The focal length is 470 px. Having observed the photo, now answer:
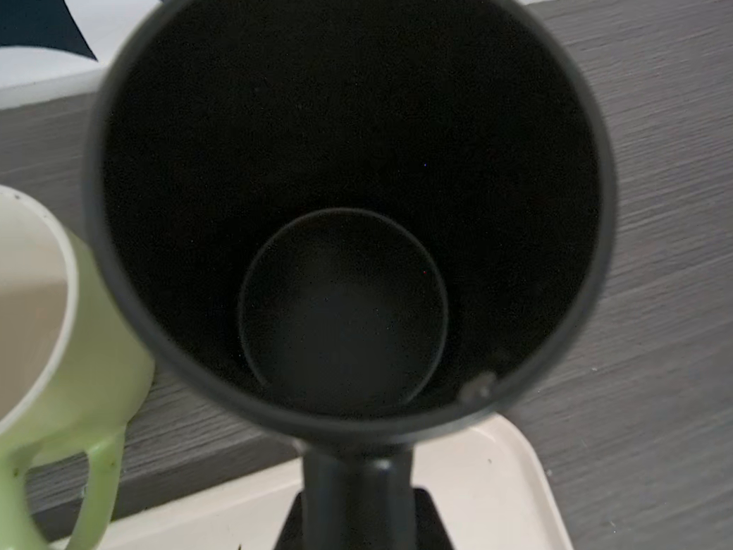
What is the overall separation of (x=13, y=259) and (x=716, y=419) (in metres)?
0.328

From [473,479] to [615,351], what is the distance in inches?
3.95

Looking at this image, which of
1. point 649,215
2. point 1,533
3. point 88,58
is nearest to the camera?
point 1,533

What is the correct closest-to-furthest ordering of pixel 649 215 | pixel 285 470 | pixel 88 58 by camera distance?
pixel 285 470 → pixel 649 215 → pixel 88 58

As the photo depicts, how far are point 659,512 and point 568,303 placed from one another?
222mm

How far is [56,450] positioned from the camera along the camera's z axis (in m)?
0.162

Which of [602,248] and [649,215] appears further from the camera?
[649,215]

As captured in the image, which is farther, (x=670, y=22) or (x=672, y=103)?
(x=670, y=22)

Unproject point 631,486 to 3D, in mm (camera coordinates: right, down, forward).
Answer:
(127, 94, 235)

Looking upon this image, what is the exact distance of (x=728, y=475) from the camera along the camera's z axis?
239mm

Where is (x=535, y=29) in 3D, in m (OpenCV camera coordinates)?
(0.029, -0.040, 0.080)

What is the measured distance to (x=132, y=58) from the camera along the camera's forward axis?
0.072 m

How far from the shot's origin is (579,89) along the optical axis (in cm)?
7.7

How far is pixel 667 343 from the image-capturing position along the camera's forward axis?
25.9 centimetres

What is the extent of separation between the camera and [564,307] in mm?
68

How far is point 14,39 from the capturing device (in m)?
0.281

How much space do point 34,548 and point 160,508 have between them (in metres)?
0.078

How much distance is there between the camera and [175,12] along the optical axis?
0.075m

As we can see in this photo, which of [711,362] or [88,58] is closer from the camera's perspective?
[711,362]

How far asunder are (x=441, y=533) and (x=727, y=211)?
305 millimetres

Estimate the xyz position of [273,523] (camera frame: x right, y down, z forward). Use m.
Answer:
(-0.042, 0.103, 0.217)

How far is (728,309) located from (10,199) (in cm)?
34.0

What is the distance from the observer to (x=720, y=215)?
0.286 m
